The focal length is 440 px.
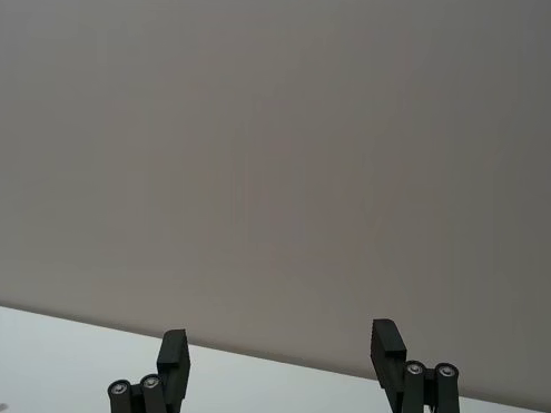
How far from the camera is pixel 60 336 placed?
0.441 metres

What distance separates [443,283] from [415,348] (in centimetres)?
7.5

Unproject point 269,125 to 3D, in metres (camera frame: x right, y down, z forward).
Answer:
(-0.005, -0.070, 0.382)

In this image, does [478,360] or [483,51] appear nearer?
[483,51]

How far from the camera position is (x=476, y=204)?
367mm

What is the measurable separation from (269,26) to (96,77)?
6.48 inches

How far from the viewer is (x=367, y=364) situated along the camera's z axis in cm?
43.7

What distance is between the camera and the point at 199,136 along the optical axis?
1.304 ft

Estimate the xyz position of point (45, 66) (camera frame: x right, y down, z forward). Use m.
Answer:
(-0.210, -0.128, 0.400)

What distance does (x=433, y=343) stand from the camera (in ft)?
1.358

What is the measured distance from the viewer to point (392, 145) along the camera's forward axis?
367 mm

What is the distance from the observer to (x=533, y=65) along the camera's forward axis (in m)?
0.322

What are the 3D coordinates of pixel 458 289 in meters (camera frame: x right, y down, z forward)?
(0.165, 0.076, 0.393)

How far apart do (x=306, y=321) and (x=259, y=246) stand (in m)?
0.090

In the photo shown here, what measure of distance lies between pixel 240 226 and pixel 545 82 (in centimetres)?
27.2

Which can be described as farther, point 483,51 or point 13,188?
point 13,188

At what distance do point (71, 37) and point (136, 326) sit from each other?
296mm

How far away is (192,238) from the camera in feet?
1.403

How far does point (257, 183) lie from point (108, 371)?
0.749 ft

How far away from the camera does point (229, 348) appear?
0.461m
